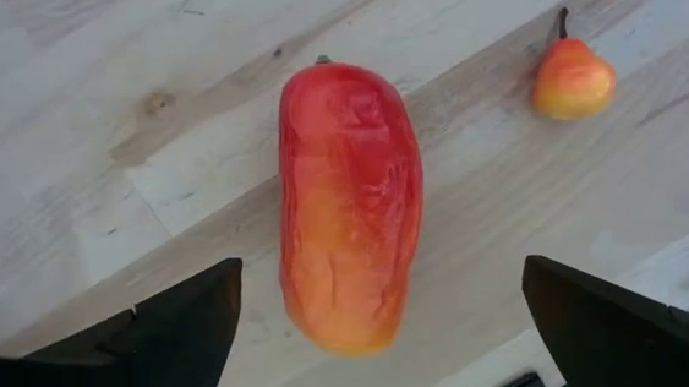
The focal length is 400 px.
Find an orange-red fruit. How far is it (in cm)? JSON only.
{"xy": [350, 172], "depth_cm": 13.7}
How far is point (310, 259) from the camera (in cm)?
14.1
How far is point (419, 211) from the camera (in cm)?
15.1
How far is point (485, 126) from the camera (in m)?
0.19
